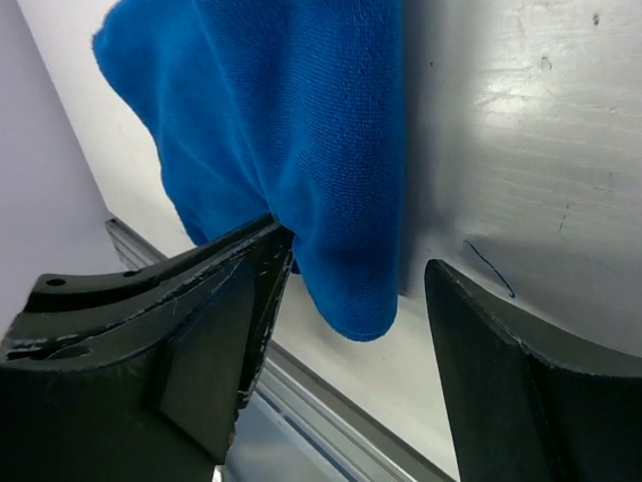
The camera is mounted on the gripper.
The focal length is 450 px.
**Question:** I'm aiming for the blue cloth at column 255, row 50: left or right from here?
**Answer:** left

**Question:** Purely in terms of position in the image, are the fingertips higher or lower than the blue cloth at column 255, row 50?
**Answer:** lower

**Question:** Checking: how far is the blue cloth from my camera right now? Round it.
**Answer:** 13 centimeters

